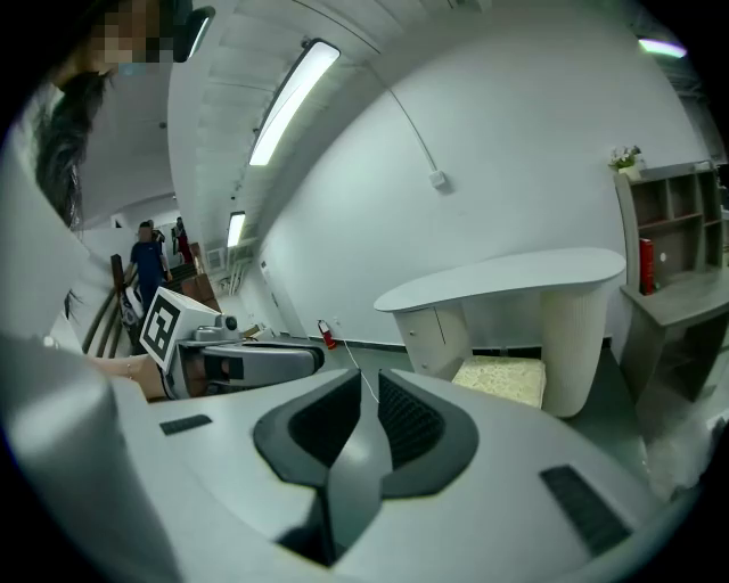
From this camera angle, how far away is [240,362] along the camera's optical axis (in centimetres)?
11.6

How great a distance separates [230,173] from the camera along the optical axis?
4.368 ft

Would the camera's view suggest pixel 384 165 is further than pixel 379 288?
No

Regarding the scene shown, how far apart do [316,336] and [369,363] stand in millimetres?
1236

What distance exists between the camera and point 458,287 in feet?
2.35

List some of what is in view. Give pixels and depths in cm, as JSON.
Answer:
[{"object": "table", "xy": [513, 280], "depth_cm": 52.9}, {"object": "stool", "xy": [502, 379], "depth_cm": 50.1}]

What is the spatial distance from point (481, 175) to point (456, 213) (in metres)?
0.27

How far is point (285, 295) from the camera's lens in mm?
2756

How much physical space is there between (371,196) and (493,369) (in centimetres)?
134.3

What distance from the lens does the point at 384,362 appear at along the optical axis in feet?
5.33

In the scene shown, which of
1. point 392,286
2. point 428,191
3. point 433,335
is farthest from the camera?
point 392,286

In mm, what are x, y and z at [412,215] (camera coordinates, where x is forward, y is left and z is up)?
(1122, -316, 516)

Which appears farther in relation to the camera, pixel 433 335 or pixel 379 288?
pixel 379 288

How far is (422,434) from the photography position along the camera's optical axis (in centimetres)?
6.5

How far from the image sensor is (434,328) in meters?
0.79

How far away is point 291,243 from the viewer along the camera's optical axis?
2.12m

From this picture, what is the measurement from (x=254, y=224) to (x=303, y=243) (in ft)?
4.79

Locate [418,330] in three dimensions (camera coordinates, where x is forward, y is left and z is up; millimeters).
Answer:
(809, -250, -201)
